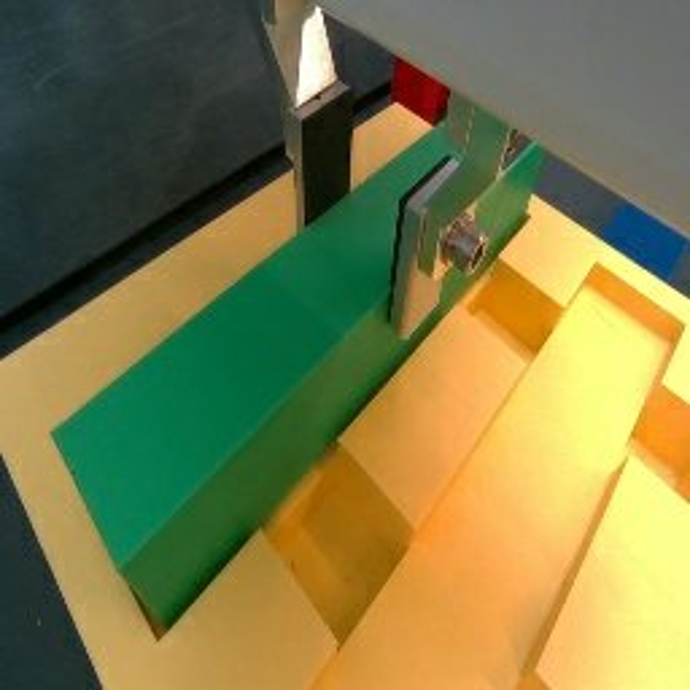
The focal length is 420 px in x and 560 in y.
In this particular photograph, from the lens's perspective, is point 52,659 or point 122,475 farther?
point 52,659

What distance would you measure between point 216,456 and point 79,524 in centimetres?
5.3

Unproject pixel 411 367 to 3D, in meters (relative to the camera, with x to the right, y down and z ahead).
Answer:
(0.027, 0.005, 0.155)

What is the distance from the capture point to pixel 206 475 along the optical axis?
0.324 ft

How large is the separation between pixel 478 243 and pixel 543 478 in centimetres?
7.7

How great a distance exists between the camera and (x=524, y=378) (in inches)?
6.59

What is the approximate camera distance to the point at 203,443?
0.337 ft

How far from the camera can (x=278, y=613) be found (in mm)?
112

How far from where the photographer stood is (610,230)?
23.1cm

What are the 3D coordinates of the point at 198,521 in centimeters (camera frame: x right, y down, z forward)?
(-3.4, 3.2, 10.3)

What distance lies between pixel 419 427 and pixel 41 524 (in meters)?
0.116

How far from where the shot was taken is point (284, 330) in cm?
12.2

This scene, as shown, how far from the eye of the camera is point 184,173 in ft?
0.879

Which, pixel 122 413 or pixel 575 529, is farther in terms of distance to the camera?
pixel 575 529

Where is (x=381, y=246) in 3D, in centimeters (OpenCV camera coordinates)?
(1.5, -2.5, 14.1)

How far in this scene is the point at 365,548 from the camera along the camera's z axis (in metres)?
0.147

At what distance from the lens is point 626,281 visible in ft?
0.608

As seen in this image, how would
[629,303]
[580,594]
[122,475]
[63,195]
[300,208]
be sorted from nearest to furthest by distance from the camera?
[122,475] < [580,594] < [300,208] < [629,303] < [63,195]

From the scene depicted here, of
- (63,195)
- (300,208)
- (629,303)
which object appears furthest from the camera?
(63,195)

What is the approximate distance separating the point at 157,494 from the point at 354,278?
72mm

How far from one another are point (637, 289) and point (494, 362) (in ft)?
0.263

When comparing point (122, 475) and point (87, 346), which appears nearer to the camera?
point (122, 475)

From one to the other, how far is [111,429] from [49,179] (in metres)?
0.179
